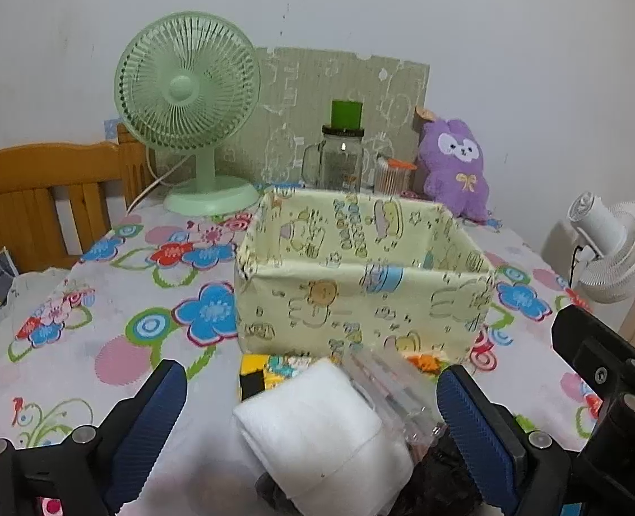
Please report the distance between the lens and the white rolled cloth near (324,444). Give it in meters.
0.155 m

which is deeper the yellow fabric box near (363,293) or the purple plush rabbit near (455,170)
the purple plush rabbit

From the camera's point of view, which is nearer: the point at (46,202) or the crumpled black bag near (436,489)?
the crumpled black bag near (436,489)

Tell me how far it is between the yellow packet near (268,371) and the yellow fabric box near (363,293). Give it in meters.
0.089 m

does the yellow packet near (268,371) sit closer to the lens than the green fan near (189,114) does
yes

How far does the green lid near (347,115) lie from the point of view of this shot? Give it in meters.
0.532 m

